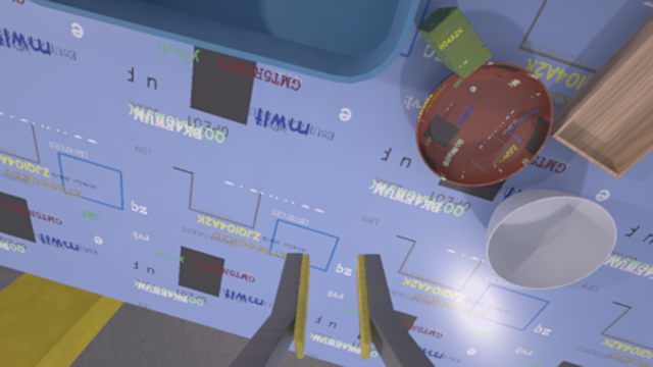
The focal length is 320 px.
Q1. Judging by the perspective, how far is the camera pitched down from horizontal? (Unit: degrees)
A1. Around 61°

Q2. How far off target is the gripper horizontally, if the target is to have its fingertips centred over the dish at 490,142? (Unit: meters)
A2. Around 0.12 m

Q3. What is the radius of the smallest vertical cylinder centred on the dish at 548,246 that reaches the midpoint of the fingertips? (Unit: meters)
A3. Around 0.25 m

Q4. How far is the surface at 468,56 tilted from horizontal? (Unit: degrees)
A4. Around 0°

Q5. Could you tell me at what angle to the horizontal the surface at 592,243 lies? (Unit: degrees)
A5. Around 70°

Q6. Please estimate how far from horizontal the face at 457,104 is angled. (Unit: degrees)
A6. Around 0°

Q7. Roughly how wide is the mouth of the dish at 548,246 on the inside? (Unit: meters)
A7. Around 0.12 m

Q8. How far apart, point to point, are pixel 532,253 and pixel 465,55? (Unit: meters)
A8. Around 0.28 m

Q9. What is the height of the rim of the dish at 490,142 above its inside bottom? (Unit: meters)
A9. Around 0.03 m

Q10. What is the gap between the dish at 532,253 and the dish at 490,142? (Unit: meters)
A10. Around 0.03 m

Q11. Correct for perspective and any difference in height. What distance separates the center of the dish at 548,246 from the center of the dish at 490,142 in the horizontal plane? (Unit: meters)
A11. Around 0.14 m

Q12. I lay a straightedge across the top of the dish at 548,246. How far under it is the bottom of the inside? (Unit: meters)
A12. Around 0.05 m

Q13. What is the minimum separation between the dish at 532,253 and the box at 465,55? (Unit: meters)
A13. Around 0.15 m

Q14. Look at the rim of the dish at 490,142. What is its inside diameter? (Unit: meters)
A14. Around 0.12 m

